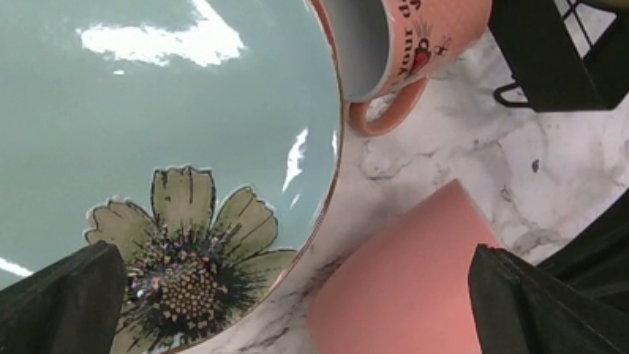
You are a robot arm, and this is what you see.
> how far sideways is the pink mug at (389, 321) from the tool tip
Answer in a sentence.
My estimate is 3.8 cm to the right.
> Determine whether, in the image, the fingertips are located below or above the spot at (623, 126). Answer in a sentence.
In the image, the fingertips are below the spot at (623, 126).
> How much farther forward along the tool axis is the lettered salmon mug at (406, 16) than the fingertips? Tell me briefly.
15.4 cm more.
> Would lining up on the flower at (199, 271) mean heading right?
no
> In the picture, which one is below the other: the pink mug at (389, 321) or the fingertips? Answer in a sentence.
The pink mug at (389, 321) appears below the fingertips in the picture.
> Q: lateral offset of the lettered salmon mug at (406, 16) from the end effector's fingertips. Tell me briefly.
Approximately 4.4 cm to the right.
